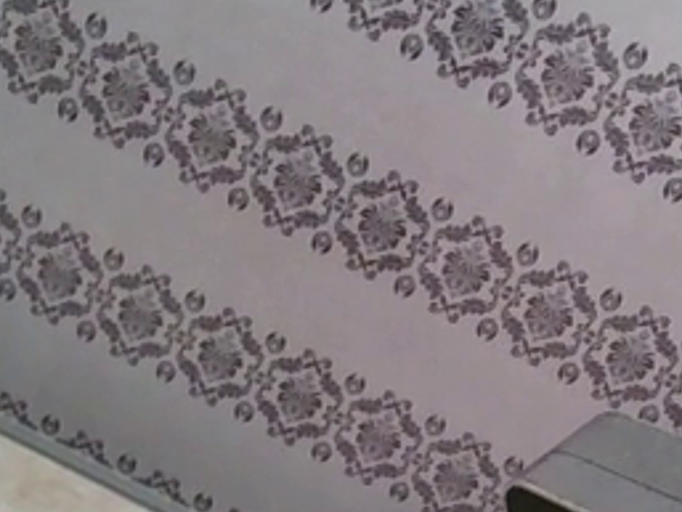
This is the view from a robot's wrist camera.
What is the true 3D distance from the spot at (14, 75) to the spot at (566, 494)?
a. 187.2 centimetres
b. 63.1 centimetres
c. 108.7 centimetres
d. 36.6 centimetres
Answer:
b
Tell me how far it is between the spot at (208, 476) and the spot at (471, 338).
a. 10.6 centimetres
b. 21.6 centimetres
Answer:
b
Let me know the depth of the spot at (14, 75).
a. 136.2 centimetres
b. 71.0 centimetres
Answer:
b
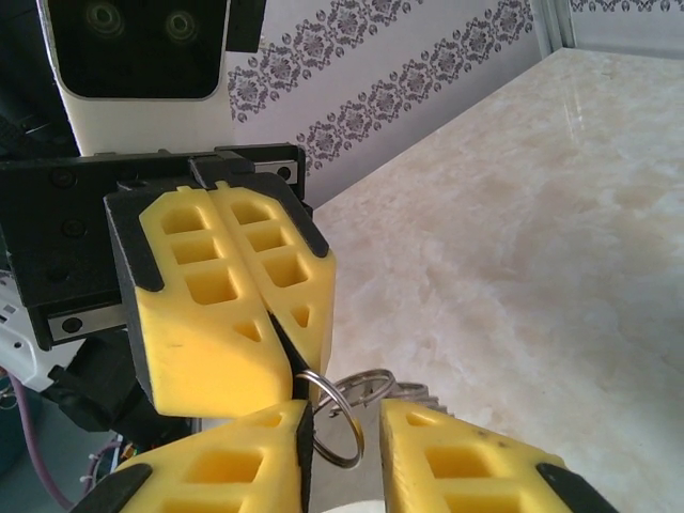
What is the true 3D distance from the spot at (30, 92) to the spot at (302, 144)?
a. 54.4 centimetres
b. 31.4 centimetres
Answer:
a
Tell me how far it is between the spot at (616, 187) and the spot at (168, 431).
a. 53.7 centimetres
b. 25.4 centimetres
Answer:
a
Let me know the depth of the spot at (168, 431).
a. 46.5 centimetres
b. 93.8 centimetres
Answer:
a
